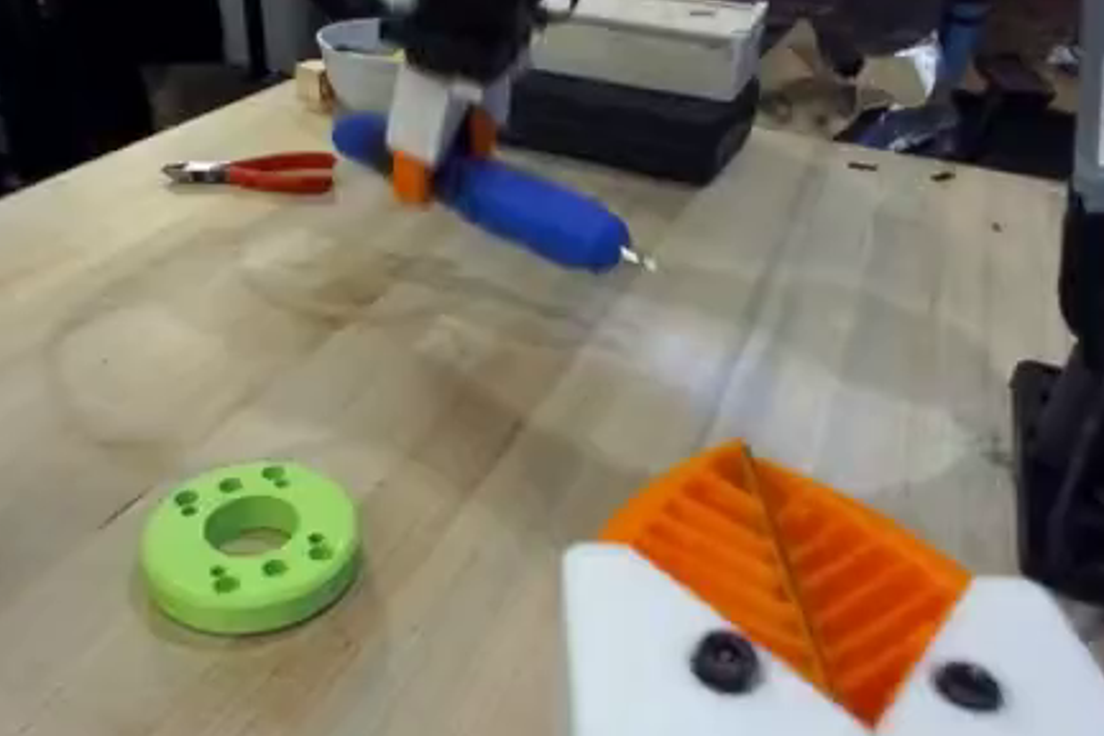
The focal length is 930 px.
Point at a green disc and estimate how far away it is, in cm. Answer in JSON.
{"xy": [233, 594], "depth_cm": 35.6}
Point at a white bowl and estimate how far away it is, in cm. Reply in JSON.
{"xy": [359, 57], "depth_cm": 79.4}
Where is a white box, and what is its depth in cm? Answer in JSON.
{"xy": [642, 39], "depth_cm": 78.1}
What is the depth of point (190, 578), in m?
0.360
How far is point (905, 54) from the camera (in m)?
1.546
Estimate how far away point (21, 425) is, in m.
0.466
